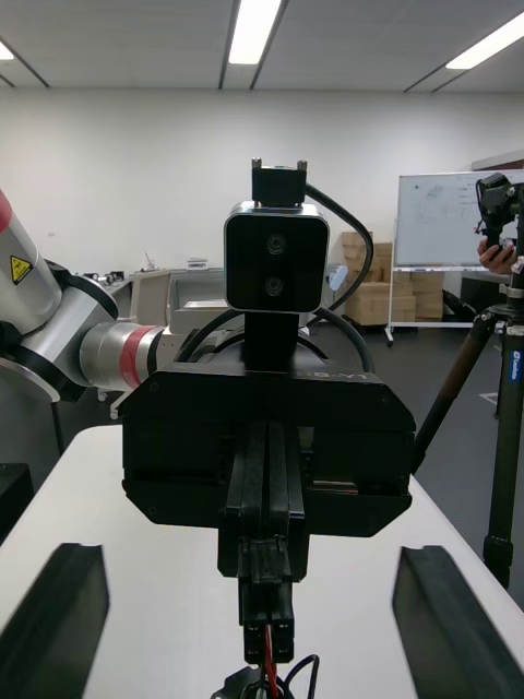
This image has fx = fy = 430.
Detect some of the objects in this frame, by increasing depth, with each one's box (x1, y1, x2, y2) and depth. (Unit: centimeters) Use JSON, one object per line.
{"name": "black camera tripod", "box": [412, 175, 524, 589], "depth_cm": 89.5}
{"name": "whiteboard", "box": [394, 170, 524, 266], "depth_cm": 435.9}
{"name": "cardboard box", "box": [393, 272, 412, 284], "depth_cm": 479.8}
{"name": "cardboard box", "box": [345, 292, 416, 327], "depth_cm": 486.1}
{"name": "cardboard box", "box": [415, 291, 443, 320], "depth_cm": 489.9}

